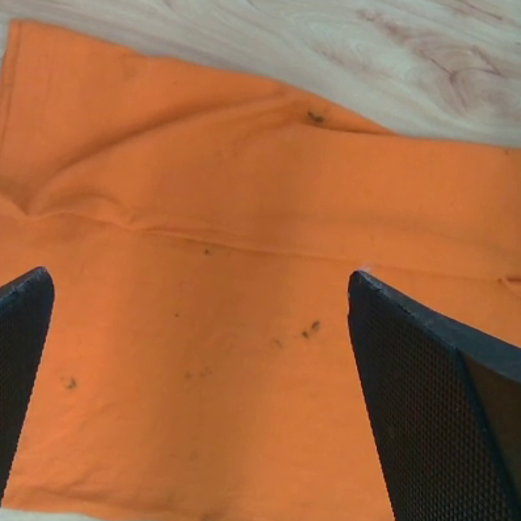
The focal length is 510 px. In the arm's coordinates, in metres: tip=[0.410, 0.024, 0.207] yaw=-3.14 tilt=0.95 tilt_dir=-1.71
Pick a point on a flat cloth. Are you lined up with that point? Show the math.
Flat cloth: pixel (206, 200)
Spot straight below the gripper: (143, 267)
Gap right in the image ≈ 0.041 m
Gap up in the image ≈ 0.045 m
Image right, in the arm's axes = (cos(yaw), sin(yaw)) = (cos(-3.14), sin(-3.14)) = (-1.000, -0.002)
Image up, in the arm's axes = (-sin(yaw), cos(yaw)) = (0.002, -1.000)
Move = gap right * image right + gap up * image up = 0.041 * (-1.000, -0.002) + 0.045 * (0.002, -1.000) = (-0.041, -0.045) m
Target = tip + move = (0.410, 0.024) + (-0.041, -0.045) = (0.369, -0.021) m
Length of the move = sqrt((-0.041)^2 + (-0.045)^2) = 0.061 m
Lined up (within 0.02 m)? 0.061 >= 0.02, so no
